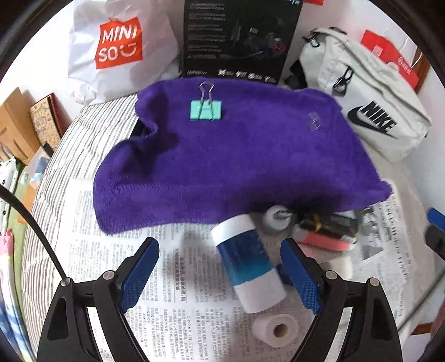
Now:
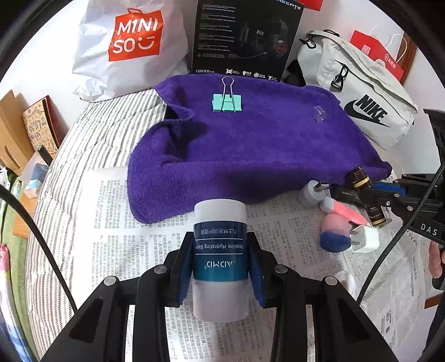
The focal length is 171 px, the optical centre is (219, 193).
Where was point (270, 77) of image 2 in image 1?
[267, 78]
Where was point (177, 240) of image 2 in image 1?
[130, 251]
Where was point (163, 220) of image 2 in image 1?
[122, 232]
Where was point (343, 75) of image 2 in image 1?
[346, 78]
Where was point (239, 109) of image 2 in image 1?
[218, 117]
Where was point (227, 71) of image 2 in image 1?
[219, 72]
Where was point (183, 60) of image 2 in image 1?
[173, 62]
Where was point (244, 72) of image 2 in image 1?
[238, 73]
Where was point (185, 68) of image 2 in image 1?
[176, 70]
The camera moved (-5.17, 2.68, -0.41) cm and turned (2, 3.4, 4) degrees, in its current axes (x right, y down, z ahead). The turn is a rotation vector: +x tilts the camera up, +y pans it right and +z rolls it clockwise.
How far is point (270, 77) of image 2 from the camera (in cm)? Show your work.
In image 1: (267, 78)
Lens distortion: too large to triangulate
Estimated depth ≈ 31.9 cm
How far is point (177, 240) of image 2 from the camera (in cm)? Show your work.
In image 1: (130, 251)
Lens distortion: too large to triangulate
Estimated depth ≈ 13.5 cm
